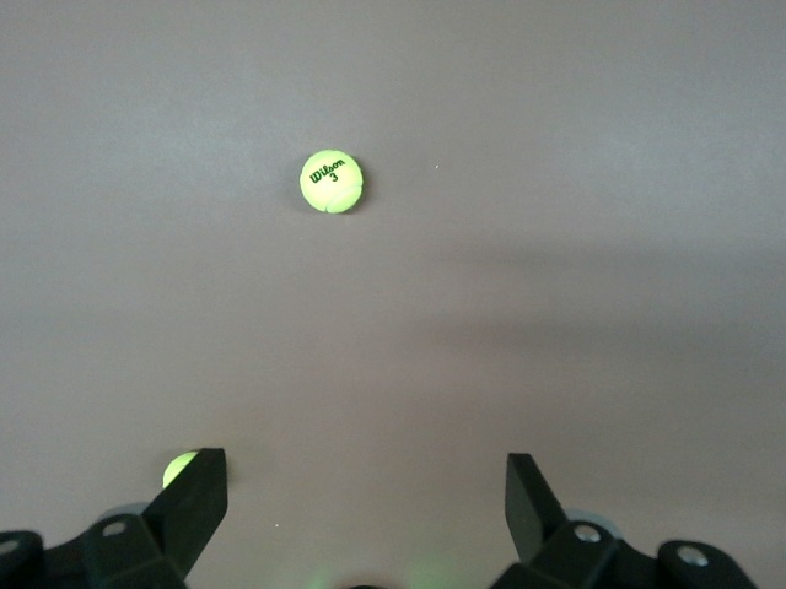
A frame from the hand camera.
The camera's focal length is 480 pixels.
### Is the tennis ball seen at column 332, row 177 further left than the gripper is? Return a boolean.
true

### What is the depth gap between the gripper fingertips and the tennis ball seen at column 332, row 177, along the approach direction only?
354 millimetres

